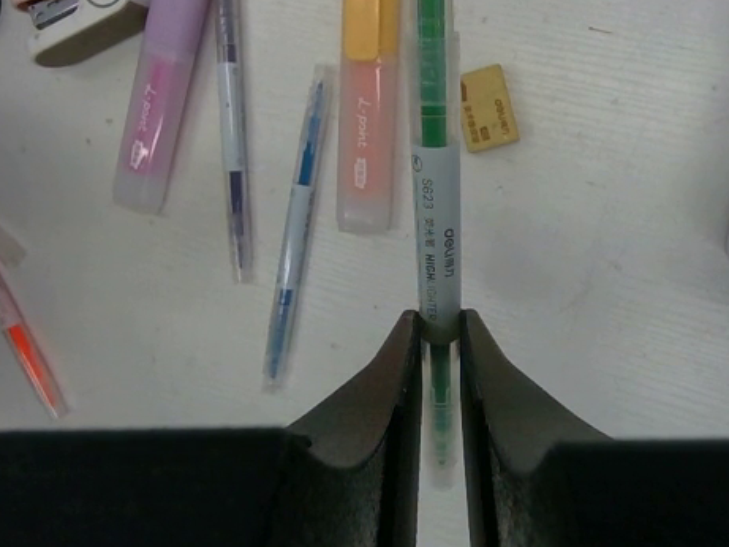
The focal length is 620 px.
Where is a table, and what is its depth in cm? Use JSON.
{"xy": [641, 244], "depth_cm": 26.4}
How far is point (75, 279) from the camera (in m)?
0.307
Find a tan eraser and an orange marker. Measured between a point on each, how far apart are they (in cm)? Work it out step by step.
Tan eraser: pixel (486, 108), depth ≈ 25.4 cm
Orange marker: pixel (367, 86), depth ≈ 26.0 cm
Gap in the image plane ≈ 5.0 cm
Depth gap = 26.0 − 25.4 = 0.6 cm
Total distance = √(gap in the image plane² + depth gap²) = √(5.0² + 0.6²) = 5.0 cm
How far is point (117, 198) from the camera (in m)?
0.288
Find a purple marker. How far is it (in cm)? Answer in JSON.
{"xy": [163, 76], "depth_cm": 27.1}
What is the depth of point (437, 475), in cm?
29.0
